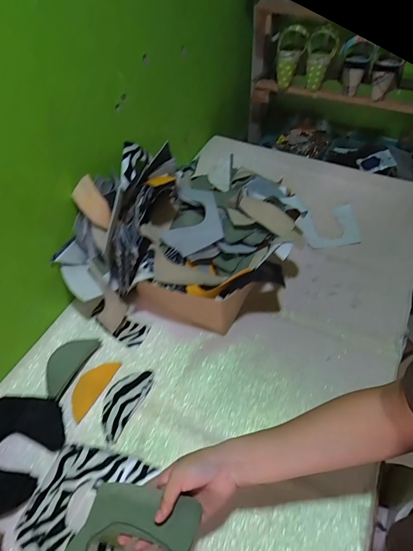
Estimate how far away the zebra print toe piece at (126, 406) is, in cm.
56.2
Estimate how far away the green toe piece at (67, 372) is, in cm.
59.3
